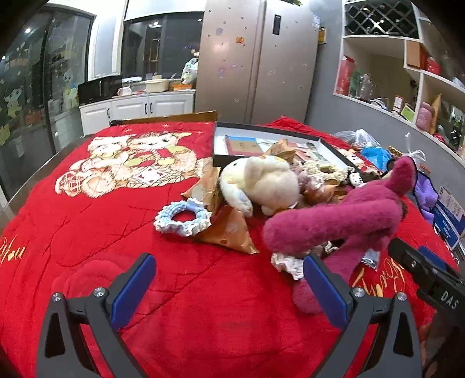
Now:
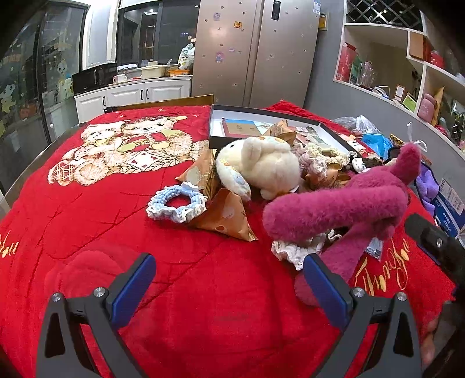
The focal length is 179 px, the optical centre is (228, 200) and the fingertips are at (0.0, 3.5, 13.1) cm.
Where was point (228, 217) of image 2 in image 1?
[231, 232]
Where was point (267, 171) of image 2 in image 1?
[267, 189]
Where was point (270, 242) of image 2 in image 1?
[270, 255]
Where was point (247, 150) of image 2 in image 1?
[249, 169]
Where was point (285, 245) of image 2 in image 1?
[283, 257]
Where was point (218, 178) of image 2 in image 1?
[222, 195]
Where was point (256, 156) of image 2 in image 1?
[257, 175]
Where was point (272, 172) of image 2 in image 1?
[272, 190]
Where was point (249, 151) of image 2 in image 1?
[251, 170]
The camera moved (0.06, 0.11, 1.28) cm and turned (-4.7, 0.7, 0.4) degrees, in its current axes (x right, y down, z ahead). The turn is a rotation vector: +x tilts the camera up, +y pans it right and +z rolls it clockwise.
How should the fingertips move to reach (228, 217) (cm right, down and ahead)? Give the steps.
Match in image 1: (231, 232)
Lens distortion: small
Without the rotation = (231, 232) rotated by (4.7, -0.7, -0.4) degrees = (229, 217)
Shift in x = 229 − 228 = 1 px, too small to triangulate
Depth by eye ≈ 15.4 cm
Right of the camera = (x − centre x) × depth ÷ focal length = (228 − 228) × 15.4 ÷ 179 = 0.0 cm
Down from the camera = (y − centre y) × depth ÷ focal length = (217 − 200) × 15.4 ÷ 179 = 1.5 cm
From the fingertips = (right, down, depth) − fingertips = (0.0, 1.5, 15.4) − (0.0, 3.5, 13.1) = (0.0, -2.0, 2.3) cm
If I closed now, would that point be between the fingertips? no
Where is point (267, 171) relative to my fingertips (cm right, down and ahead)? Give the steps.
Match in image 1: (267, 189)
Lens distortion: small
Without the rotation = (267, 189) rotated by (4.7, -0.7, -0.4) degrees = (265, 174)
Shift in y = 174 − 171 = 3 px, too small to triangulate
Depth by eye ≈ 16.9 cm
Right of the camera = (x − centre x) × depth ÷ focal length = (267 − 228) × 16.9 ÷ 179 = 3.7 cm
Down from the camera = (y − centre y) × depth ÷ focal length = (171 − 200) × 16.9 ÷ 179 = -2.7 cm
From the fingertips = (right, down, depth) − fingertips = (3.7, -2.7, 16.9) − (0.0, 3.5, 13.1) = (3.7, -6.2, 3.8) cm
If I closed now, would that point be between the fingertips? no
